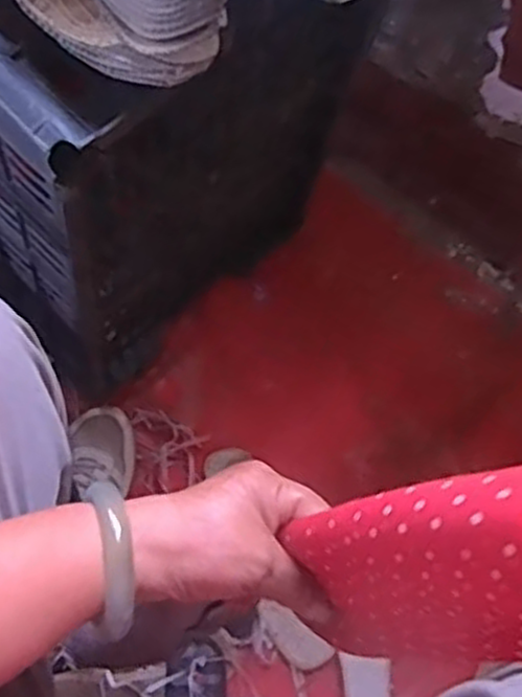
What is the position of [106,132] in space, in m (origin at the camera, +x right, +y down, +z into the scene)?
(-0.091, -0.124, 0.455)

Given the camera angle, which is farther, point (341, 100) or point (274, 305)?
point (274, 305)

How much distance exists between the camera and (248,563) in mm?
377

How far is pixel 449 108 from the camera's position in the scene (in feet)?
2.858

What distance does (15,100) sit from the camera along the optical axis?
0.454 meters

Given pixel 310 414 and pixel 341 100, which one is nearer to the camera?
pixel 341 100

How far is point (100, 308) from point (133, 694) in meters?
0.370

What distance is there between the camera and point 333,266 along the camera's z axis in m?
0.952

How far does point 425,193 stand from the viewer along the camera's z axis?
0.985 m

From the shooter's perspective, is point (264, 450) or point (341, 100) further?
point (264, 450)

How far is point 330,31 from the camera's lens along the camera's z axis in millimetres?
654

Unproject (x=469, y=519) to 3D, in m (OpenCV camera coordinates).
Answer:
(0.072, 0.061, 0.295)

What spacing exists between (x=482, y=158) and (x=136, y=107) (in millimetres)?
529

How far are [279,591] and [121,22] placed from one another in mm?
317

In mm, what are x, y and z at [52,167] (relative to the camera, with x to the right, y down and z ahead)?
(-121, -104, 451)

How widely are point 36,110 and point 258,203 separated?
15.48 inches

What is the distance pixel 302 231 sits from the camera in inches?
38.03

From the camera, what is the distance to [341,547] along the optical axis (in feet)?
1.187

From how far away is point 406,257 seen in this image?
3.213ft

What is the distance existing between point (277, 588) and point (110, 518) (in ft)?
0.289

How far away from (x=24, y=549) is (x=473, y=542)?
0.631 ft
